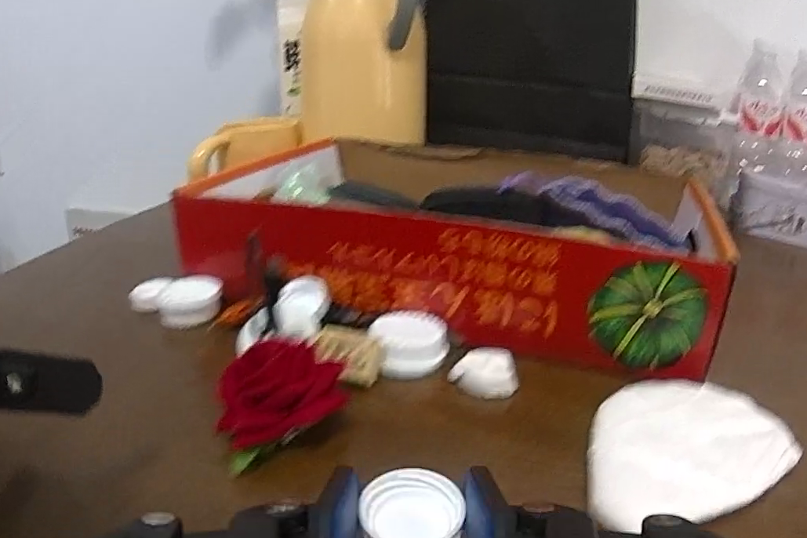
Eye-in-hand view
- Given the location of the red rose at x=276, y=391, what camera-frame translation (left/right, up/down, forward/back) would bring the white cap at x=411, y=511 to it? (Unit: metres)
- 0.05 metres to the left; 0.02 metres up; 0.10 metres forward.
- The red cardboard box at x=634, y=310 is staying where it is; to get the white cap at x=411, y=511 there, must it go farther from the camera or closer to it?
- Farther.
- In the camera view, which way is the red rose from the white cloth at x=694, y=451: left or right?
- Left.
